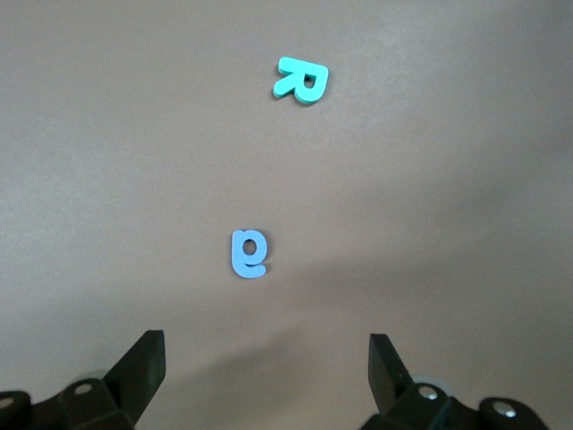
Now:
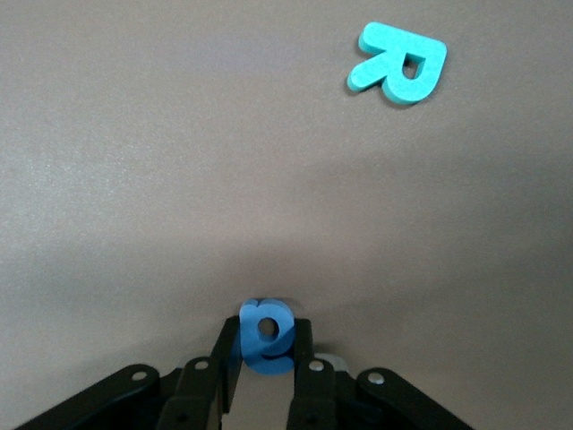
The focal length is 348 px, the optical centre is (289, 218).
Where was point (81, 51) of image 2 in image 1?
[105, 81]
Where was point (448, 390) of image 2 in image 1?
[356, 280]
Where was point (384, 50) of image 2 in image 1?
[292, 72]
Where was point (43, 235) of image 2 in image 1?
[83, 200]
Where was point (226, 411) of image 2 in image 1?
on the gripper
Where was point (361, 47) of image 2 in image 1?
[279, 71]
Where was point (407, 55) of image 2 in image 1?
[306, 74]
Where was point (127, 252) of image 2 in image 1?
[141, 207]
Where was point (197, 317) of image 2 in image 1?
[190, 247]
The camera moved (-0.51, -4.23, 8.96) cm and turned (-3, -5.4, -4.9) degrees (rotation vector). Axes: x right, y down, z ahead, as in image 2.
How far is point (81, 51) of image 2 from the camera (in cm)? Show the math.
Same point in image 1: (105, 81)
Lens distortion: small
Corrected for the turn = (105, 81) rotated by (3, 5.4, 4.9) degrees = (154, 52)
Disparity in x = 154 - 81 = 73 px
Pixels from centre = 154 - 289 = -135 px
Depth = (focal length * move right - pixels from centre * move ahead) / disparity = (348 * (-0.51) - (-135) * 8.96) / 73 = (-177.48 - (-1209.6)) / 73 = 1032.12 / 73 = 14.1 cm
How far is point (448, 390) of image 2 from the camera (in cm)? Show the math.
Same point in image 1: (356, 280)
Lens distortion: small
Corrected for the turn = (356, 280) rotated by (3, 5.4, 4.9) degrees = (385, 269)
Disparity in y = 269 - 390 = -121 px
Pixels from centre = 269 - 218 = 51 px
Depth = (focal length * move down - pixels from centre * move ahead) / disparity = (348 * (-4.23) - 51 * 8.96) / (-121) = (-1472.04 - 456.96) / (-121) = -1929 / (-121) = 15.9 cm
